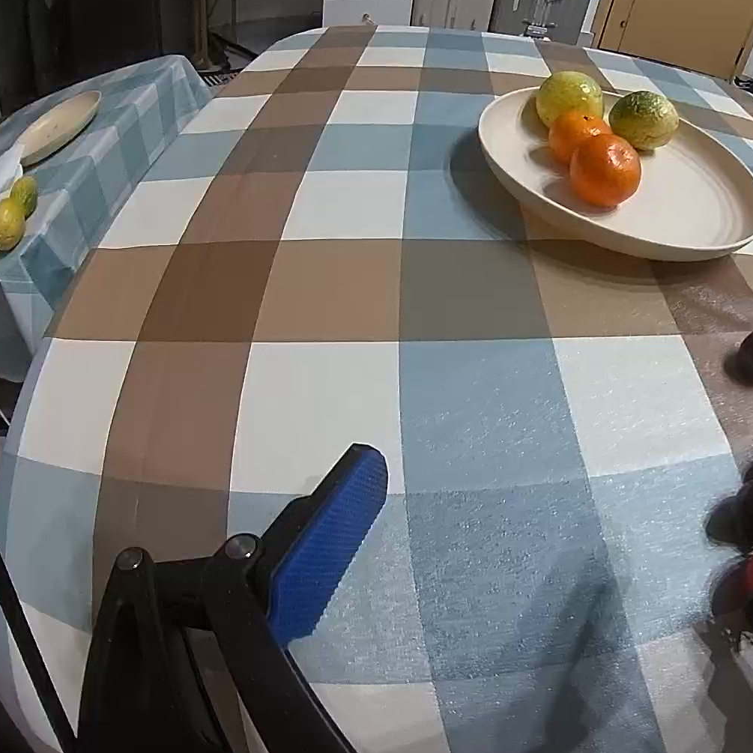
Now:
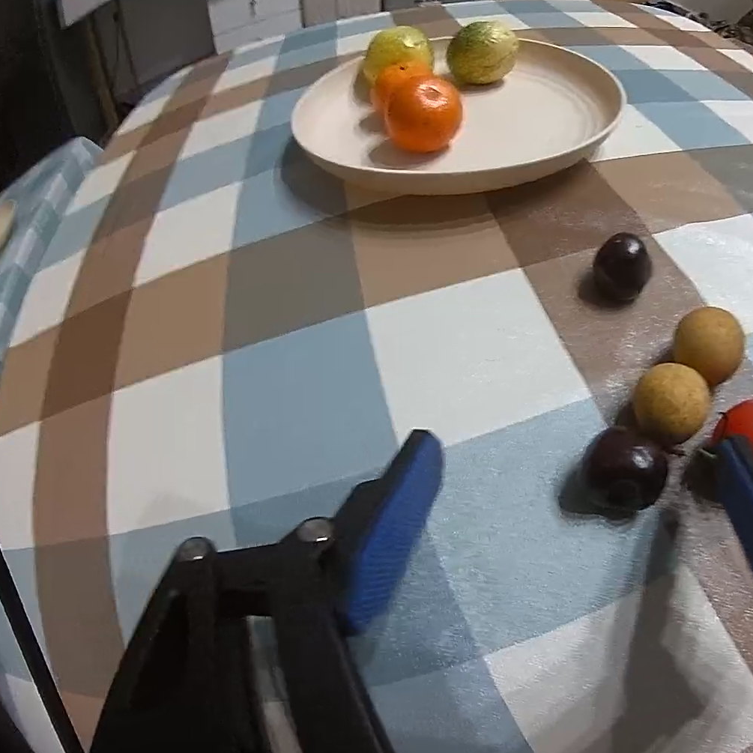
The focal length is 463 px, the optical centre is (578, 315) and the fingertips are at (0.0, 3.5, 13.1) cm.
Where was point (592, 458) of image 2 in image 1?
[743, 501]
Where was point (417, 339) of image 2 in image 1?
[598, 376]
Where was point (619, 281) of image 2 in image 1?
out of view
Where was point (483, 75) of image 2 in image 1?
[643, 142]
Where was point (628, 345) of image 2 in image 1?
out of view
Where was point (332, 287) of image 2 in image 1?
[517, 309]
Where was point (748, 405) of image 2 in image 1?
out of view
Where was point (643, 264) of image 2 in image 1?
out of view
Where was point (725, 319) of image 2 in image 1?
out of view
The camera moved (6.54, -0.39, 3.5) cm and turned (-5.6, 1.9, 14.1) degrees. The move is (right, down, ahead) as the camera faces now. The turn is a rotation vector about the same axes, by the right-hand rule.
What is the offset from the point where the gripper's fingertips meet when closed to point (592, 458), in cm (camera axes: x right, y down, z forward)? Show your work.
Match in image 1: (743, 501)
Lens distortion: too large to triangulate
Estimated depth ≈ 12.6 cm
Right of the camera = (x − centre x) × depth / focal length = (592 − 578) × 12.6 / 463 = 0.4 cm
Down from the camera = (y − centre y) × depth / focal length = (458 − 315) × 12.6 / 463 = 3.9 cm
From the fingertips = (right, down, depth) − fingertips = (0.4, 3.9, 12.6) − (0.0, 3.5, 13.1) = (0.4, 0.4, -0.5) cm
Between the fingers? yes
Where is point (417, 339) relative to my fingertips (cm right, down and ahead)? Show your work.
Match in image 1: (598, 376)
Lens distortion: small
Without the rotation = (598, 376) rotated by (5.6, -1.9, -14.1) degrees = (591, 326)
Disparity in x = 591 − 417 = 174 px
Pixels from centre = 591 − 578 = 13 px
Depth = (focal length × move right − pixels from centre × move ahead) / disparity = (463 × 6.54 − 13 × 3.5) / 174 = (3028.02 − 45.5) / 174 = 2982.52 / 174 = 17.1 cm
Right of the camera ≈ -6.2 cm
Down from the camera ≈ 0.9 cm
From the fingertips = (right, down, depth) − fingertips = (-6.2, 0.9, 17.1) − (0.0, 3.5, 13.1) = (-6.2, -2.6, 4.0) cm
Between the fingers? no
